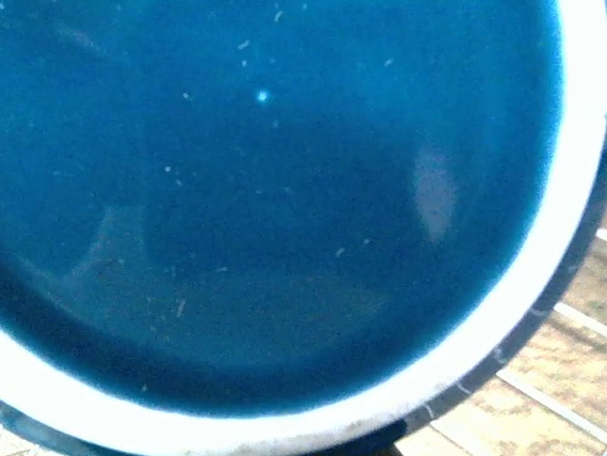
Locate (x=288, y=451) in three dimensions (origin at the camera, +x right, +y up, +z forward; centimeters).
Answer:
(-0.2, -2.7, 5.9)

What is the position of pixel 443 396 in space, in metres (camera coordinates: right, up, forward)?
(0.017, -0.021, 0.061)

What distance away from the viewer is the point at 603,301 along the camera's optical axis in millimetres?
197

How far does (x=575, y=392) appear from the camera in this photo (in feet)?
0.65

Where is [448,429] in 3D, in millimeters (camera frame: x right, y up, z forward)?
(61, -85, 207)

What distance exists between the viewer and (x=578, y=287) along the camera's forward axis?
20.0cm

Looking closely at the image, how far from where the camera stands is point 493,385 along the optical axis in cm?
20.5

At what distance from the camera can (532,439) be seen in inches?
7.85

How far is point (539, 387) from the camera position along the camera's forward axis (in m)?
0.20

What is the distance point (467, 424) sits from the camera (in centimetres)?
20.5

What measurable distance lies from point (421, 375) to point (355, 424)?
0.034ft

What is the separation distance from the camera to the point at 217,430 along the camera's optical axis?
59 millimetres

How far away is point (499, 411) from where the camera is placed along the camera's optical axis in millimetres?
203

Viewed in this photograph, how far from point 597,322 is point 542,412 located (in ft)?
0.14

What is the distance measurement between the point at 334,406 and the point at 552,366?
6.79 inches
